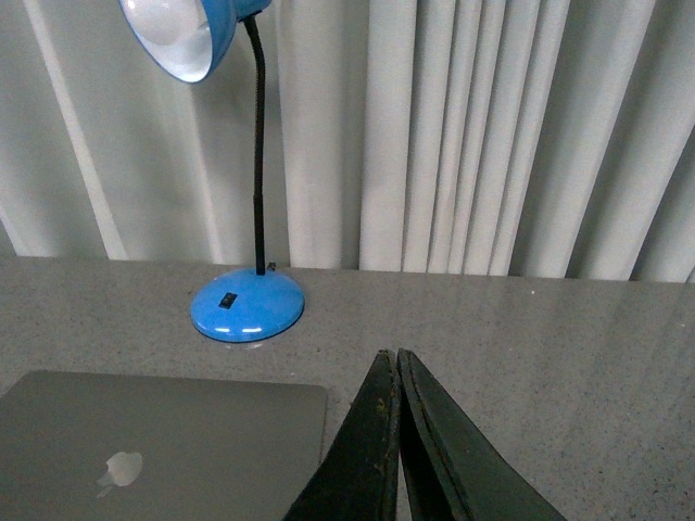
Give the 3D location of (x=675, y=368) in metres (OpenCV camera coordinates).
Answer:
(0.354, 0.111, 0.462)

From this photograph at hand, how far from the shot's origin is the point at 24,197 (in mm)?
606

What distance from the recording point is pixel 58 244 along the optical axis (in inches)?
26.11

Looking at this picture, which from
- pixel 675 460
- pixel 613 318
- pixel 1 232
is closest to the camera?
pixel 675 460

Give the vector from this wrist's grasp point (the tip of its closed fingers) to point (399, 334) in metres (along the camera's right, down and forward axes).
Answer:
(0.052, 0.058, 0.406)

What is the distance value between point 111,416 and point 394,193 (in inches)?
15.66

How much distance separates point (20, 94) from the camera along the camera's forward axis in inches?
21.43

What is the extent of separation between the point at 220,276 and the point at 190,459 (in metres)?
0.270

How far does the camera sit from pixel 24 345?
0.485 m

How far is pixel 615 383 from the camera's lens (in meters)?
0.441

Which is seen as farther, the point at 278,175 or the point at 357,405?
the point at 278,175

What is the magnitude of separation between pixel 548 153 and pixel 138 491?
57.2 cm

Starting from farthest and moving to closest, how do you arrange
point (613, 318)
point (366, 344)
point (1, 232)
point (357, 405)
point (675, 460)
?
point (1, 232) > point (613, 318) > point (366, 344) > point (675, 460) > point (357, 405)

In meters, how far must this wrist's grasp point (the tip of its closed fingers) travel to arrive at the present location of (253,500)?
0.285

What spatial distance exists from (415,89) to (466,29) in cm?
7.8

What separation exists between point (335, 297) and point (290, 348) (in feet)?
0.366

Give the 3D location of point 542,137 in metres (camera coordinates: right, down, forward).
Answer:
(0.246, -0.163, 0.545)

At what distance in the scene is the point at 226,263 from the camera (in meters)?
0.647

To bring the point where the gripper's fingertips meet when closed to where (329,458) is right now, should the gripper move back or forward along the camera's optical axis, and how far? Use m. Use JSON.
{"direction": "back", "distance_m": 0.035}

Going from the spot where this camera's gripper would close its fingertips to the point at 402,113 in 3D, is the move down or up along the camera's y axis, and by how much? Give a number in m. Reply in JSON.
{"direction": "up", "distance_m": 0.198}

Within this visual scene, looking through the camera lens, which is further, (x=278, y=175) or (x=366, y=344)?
(x=278, y=175)

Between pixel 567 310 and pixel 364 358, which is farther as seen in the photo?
pixel 567 310

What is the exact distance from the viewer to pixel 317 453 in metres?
0.362

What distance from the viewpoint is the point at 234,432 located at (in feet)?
1.238

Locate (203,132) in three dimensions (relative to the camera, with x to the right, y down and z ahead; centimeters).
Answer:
(-17.9, -16.5, 53.6)

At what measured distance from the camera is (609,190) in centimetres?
57.4

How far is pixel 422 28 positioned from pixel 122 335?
1.567 feet
